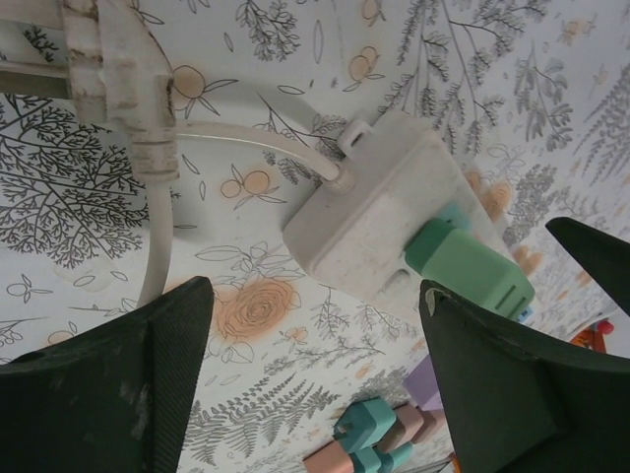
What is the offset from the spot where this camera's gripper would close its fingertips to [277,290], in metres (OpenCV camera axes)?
(-0.019, 0.009, 0.055)

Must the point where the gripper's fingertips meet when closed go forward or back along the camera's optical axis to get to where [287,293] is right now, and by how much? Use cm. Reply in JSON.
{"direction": "forward", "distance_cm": 6.1}

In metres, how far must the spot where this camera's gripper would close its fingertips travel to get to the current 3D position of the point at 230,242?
0.045

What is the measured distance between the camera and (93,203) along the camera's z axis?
0.424 ft

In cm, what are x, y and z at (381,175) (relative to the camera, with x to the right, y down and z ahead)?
(2.7, -2.4, 15.0)

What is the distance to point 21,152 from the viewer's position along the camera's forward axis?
0.111 meters

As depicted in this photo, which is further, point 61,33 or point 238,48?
point 238,48

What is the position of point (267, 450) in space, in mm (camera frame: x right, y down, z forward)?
(-37, 179, 320)

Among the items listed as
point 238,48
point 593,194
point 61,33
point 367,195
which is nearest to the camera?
point 61,33

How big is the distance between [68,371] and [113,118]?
0.176ft

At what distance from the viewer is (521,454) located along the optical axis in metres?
0.074

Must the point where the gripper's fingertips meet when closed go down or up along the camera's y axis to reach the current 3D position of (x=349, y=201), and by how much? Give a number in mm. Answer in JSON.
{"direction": "up", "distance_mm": 33}

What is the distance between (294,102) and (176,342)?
0.307 ft

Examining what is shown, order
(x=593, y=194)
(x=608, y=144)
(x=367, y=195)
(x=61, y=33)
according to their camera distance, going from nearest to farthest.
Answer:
(x=61, y=33)
(x=367, y=195)
(x=608, y=144)
(x=593, y=194)

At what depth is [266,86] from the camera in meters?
0.136

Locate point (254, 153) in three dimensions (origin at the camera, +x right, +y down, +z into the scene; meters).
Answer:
(-0.022, -0.032, 0.149)

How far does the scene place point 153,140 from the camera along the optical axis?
91 millimetres

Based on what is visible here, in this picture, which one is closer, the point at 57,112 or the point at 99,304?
the point at 57,112

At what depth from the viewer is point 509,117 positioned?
217mm

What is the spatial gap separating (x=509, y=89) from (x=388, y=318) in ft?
0.556

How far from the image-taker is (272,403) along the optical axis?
0.275 metres

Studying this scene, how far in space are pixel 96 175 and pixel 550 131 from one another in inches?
10.28

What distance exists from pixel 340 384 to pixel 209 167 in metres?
0.234

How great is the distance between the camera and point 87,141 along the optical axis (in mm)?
118

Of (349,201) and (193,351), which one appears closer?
(193,351)

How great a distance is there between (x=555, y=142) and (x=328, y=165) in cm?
19.5

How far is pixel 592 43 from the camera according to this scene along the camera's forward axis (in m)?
0.215
